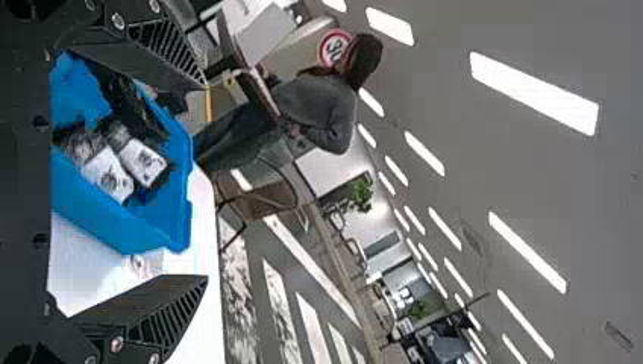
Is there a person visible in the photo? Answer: Yes, there is.
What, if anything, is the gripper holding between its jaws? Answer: The gripper is not holding anything between its jaws.
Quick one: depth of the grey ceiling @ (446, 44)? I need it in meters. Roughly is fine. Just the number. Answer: 3.3
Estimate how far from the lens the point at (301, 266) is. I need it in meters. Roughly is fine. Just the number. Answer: 4.6
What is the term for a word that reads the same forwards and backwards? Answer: Such a word is called a palindrome.
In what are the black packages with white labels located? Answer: In the blue bin.
